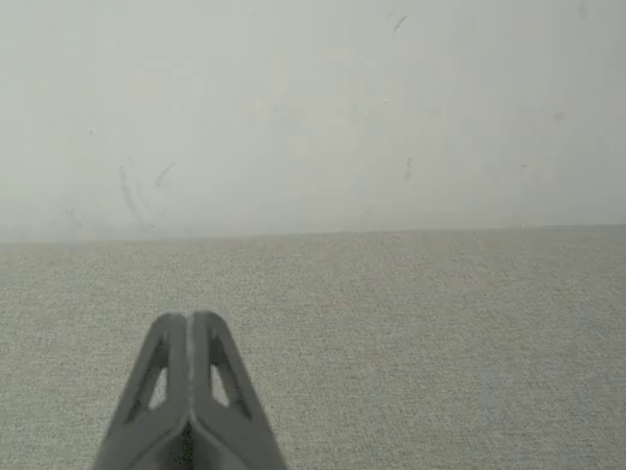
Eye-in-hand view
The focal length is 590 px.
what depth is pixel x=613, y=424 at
11.2 in or so.
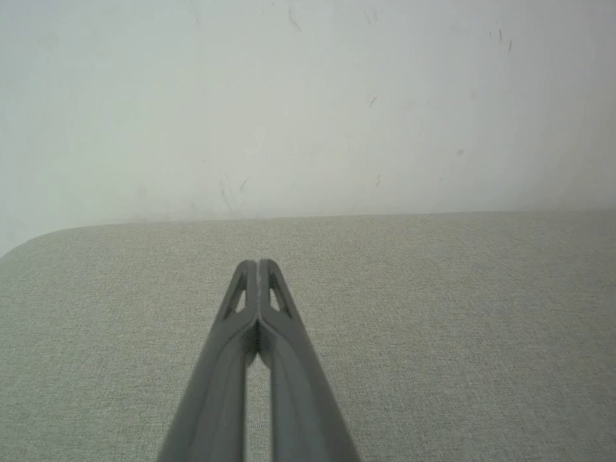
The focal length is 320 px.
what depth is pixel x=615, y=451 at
7.9 in or so.
